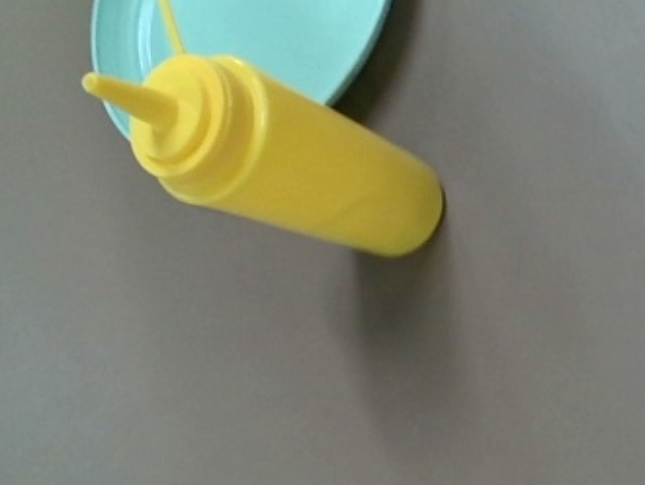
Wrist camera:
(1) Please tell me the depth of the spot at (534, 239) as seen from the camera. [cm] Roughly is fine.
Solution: around 31cm
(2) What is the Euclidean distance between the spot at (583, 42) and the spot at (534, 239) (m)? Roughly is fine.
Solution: around 0.09m
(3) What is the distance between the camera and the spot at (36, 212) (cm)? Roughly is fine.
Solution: around 49cm
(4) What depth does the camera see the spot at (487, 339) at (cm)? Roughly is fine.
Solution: around 31cm
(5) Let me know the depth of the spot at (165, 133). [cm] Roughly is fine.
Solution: around 22cm
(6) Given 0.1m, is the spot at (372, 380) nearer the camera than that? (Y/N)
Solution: N
